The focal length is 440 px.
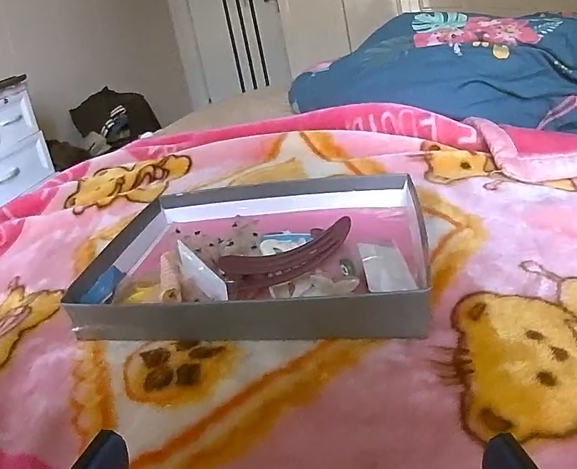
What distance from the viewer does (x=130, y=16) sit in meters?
2.68

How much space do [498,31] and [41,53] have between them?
2.19 metres

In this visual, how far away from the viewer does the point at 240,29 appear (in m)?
3.23

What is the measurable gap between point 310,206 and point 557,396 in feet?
1.13

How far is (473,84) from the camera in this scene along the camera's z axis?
60.8cm

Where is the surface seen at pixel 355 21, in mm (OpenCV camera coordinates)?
(397, -1350, 2505)

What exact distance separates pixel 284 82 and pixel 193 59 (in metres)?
0.79

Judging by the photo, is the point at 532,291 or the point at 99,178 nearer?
the point at 532,291

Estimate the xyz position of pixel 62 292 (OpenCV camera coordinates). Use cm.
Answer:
(-25.0, 5.4, 43.8)

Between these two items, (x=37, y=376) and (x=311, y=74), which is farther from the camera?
(x=311, y=74)

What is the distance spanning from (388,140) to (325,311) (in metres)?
0.41

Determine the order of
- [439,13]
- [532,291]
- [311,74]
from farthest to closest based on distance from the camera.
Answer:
[311,74], [439,13], [532,291]

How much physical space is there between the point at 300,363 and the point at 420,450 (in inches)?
4.16

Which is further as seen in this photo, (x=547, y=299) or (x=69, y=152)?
(x=69, y=152)

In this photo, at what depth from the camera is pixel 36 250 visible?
54.7cm

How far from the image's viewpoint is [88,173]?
76.2cm

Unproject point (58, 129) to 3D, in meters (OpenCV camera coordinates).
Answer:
(-1.224, -0.611, 2.100)

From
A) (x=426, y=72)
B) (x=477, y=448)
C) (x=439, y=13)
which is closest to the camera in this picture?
(x=477, y=448)

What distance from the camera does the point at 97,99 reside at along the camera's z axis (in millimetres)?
2238

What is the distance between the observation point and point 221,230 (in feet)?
1.62

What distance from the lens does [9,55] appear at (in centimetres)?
170.5

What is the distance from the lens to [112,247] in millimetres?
435
